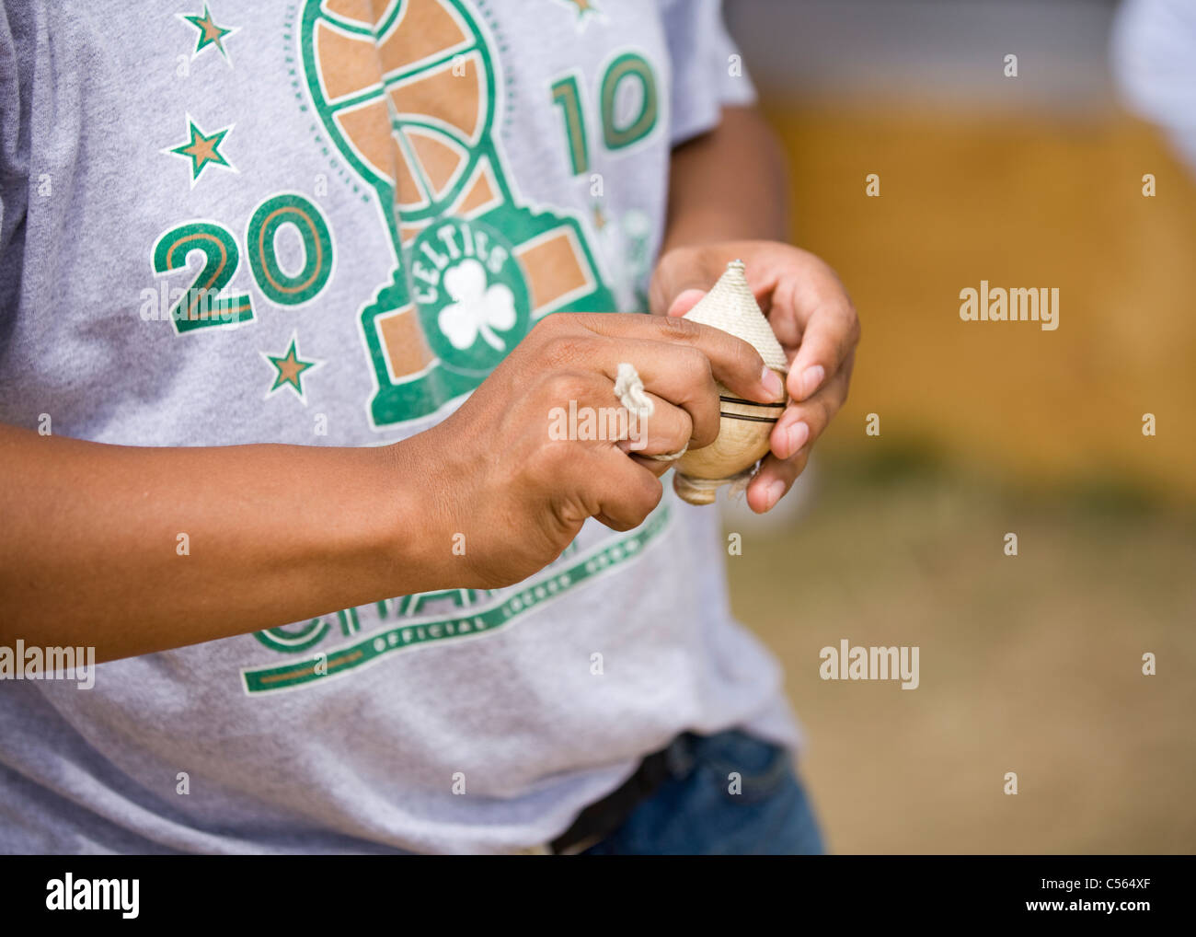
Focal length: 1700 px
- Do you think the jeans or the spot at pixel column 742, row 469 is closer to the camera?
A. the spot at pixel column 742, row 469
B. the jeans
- A
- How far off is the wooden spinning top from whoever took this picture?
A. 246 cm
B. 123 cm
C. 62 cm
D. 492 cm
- C
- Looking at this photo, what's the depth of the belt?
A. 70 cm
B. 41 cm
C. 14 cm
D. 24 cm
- A
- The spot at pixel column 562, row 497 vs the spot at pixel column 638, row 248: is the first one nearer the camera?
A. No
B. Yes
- B
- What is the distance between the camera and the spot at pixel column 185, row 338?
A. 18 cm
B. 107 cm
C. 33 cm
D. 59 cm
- D
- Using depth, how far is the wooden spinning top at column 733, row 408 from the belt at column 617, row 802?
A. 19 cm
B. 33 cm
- A
